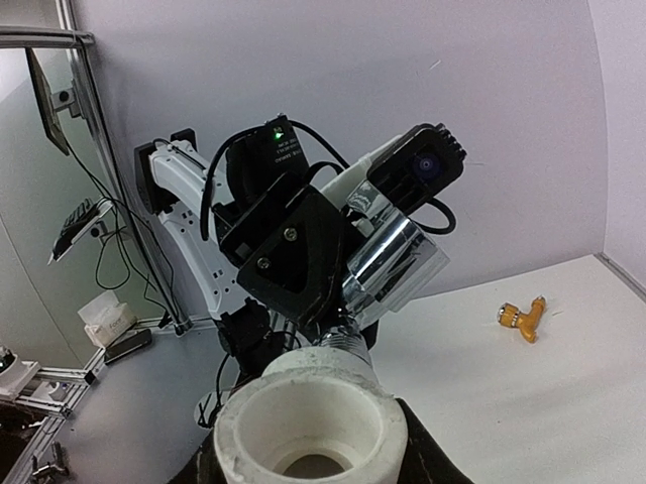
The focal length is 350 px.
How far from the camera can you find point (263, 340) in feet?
1.93

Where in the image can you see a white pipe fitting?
(313, 429)

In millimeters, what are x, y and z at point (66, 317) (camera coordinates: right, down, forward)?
(-1237, 371, 1392)

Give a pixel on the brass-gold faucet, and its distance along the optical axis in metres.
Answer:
(521, 320), 0.519 metres

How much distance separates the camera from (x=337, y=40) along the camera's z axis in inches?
21.36

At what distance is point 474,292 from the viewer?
2.179 ft

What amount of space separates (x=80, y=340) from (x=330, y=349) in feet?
6.12

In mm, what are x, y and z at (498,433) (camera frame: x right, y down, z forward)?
(244, 255, 373)

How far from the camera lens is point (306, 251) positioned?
0.578 ft

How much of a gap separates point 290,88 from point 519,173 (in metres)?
0.47

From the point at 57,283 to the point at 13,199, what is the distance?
44.9 centimetres

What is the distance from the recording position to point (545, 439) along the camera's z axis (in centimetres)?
33.3

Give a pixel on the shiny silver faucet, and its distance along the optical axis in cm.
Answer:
(400, 264), 11.8 cm

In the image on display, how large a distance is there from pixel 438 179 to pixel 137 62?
66.9 centimetres

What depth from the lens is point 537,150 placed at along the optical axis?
580 mm

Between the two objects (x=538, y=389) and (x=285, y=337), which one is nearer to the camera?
(x=538, y=389)

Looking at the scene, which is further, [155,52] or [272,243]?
[155,52]

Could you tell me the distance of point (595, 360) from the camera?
0.40 metres

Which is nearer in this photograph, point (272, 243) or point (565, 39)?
point (272, 243)

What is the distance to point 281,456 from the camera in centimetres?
8.5
